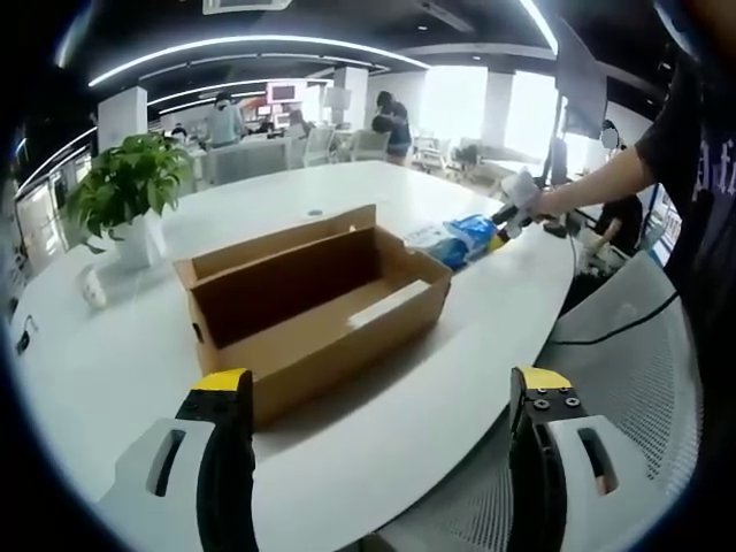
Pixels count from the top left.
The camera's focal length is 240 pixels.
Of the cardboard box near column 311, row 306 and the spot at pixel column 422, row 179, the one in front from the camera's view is the cardboard box near column 311, row 306.
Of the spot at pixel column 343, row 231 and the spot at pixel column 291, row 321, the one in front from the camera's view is the spot at pixel column 291, row 321.
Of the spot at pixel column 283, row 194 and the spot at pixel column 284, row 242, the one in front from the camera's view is the spot at pixel column 284, row 242.
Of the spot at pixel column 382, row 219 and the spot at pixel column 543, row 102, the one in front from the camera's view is the spot at pixel column 382, row 219.
